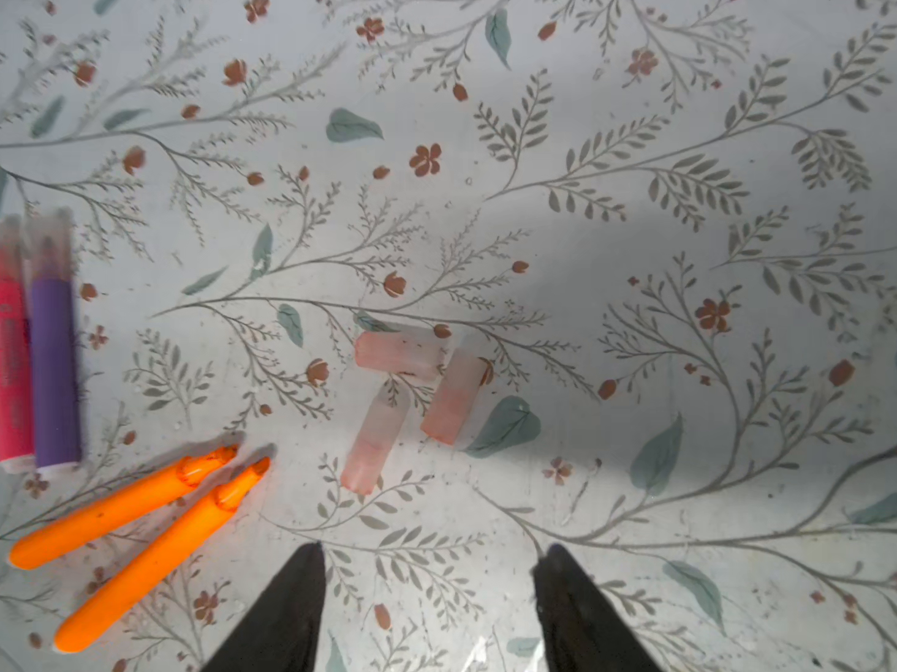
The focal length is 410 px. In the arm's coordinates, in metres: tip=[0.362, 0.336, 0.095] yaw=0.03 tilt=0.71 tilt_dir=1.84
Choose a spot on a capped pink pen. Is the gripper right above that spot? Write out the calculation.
Capped pink pen: pixel (6, 357)
Going straight down, the gripper lands at: (467, 506)
Error right in the image ≈ -0.236 m
Error up in the image ≈ 0.065 m
Image right, in the arm's axes = (cos(yaw), sin(yaw)) = (cos(0.03), sin(0.03)) = (1.000, 0.030)
Image up, in the arm's axes = (-sin(yaw), cos(yaw)) = (-0.030, 1.000)
Move = error right * image right + error up * image up = -0.236 * (1.000, 0.030) + 0.065 * (-0.030, 1.000) = (-0.238, 0.058) m
Target = tip + move = (0.362, 0.336) + (-0.238, 0.058) = (0.124, 0.394) m
Distance to move = sqrt((-0.238)^2 + 0.058^2) = 0.245 m
Lined up (within 0.02 m)? 0.245 >= 0.02, so no
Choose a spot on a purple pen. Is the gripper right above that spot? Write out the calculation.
Purple pen: pixel (54, 357)
Going straight down, the gripper lands at: (467, 506)
Error right in the image ≈ -0.211 m
Error up in the image ≈ 0.065 m
Image right, in the arm's axes = (cos(yaw), sin(yaw)) = (cos(0.03), sin(0.03)) = (1.000, 0.030)
Image up, in the arm's axes = (-sin(yaw), cos(yaw)) = (-0.030, 1.000)
Move = error right * image right + error up * image up = -0.211 * (1.000, 0.030) + 0.065 * (-0.030, 1.000) = (-0.213, 0.059) m
Target = tip + move = (0.362, 0.336) + (-0.213, 0.059) = (0.149, 0.395) m
Distance to move = sqrt((-0.213)^2 + 0.059^2) = 0.221 m
Lined up (within 0.02 m)? 0.221 >= 0.02, so no
